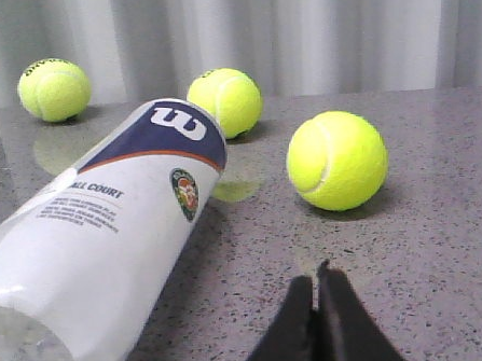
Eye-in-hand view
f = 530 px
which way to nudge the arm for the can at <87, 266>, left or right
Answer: Left.
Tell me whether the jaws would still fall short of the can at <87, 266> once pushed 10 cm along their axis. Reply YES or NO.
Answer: NO.
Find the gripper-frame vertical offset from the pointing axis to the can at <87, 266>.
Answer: Down 3.0 cm.
